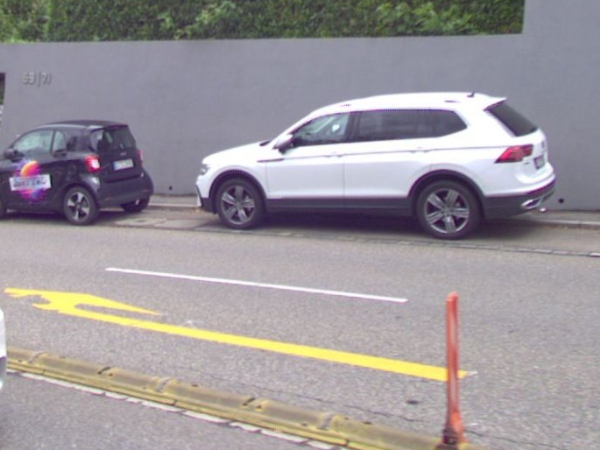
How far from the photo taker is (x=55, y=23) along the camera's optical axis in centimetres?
2033

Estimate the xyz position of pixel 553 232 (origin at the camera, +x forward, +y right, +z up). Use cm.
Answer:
(1147, 298, -5)

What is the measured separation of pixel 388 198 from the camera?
11.1m

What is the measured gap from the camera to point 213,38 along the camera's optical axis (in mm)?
15942

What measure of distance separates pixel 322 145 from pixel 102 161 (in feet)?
11.8

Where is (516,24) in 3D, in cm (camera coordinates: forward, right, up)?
(1379, 319, 295)

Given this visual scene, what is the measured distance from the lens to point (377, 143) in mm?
11161

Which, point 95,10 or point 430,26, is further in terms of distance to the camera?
point 95,10

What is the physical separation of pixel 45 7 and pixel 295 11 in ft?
26.0

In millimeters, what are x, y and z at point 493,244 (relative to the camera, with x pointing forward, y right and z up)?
(10685, 2146, -189)

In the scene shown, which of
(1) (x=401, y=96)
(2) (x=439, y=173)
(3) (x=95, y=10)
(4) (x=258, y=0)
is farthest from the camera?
(3) (x=95, y=10)

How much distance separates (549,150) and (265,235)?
140 inches

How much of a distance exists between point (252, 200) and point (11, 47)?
27.0 feet

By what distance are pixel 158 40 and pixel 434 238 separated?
7732mm

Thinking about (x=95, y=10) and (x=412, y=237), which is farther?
(x=95, y=10)

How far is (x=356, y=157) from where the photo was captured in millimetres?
11243

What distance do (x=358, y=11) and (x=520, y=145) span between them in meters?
5.10

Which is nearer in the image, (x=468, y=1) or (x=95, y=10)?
(x=468, y=1)

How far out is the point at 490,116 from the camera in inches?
425

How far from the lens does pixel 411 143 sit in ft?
36.1

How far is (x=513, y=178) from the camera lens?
1061 centimetres

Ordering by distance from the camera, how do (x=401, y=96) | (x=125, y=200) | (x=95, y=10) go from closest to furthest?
(x=401, y=96), (x=125, y=200), (x=95, y=10)

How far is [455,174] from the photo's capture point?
36.5 ft
